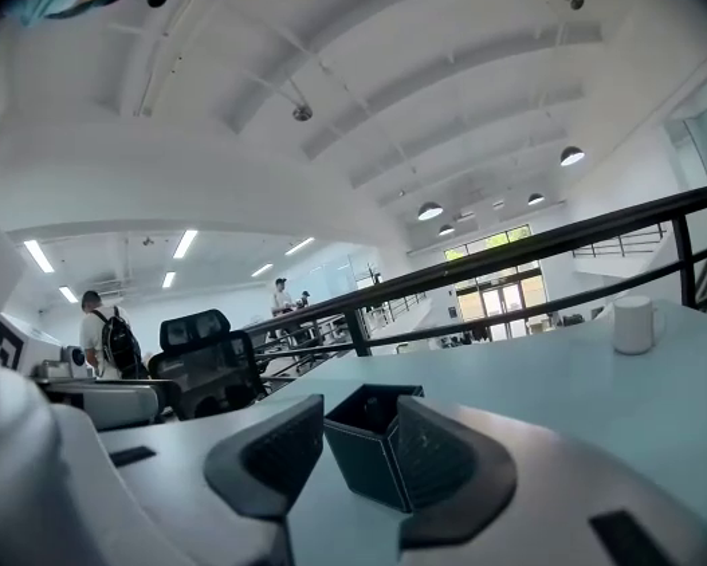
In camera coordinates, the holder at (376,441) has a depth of 14.4 cm.
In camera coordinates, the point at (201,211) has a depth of 194.3 cm.
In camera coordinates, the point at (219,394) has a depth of 81.4 cm.
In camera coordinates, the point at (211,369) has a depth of 84.6 cm.
